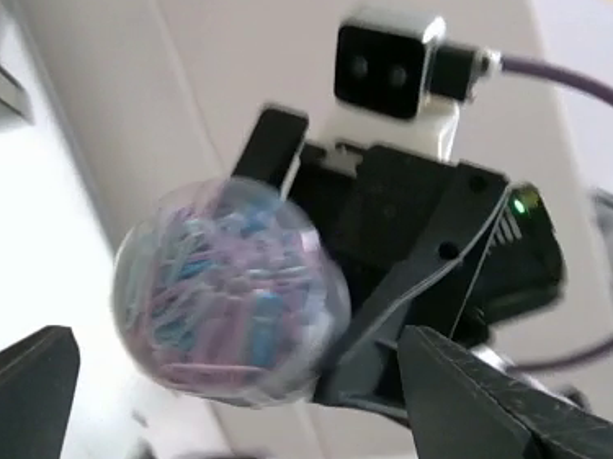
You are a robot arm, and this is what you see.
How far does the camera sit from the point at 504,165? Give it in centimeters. The depth is 74.9 centimeters.
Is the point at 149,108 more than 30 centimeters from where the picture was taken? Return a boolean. true
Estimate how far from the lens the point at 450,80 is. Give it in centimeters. Approximately 28.3 centimeters.
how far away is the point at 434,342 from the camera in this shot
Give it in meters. Approximately 0.129 meters.
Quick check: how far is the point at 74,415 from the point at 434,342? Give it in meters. 0.532 meters
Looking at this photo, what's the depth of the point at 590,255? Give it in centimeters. 76.1 centimeters, roughly.
